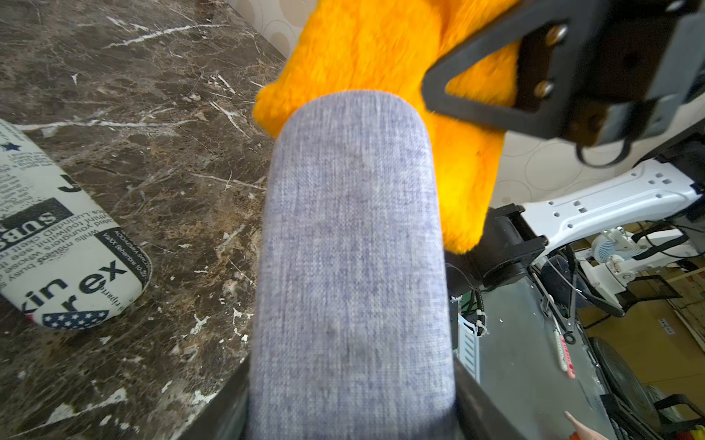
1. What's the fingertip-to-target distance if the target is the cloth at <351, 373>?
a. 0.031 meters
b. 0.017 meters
a
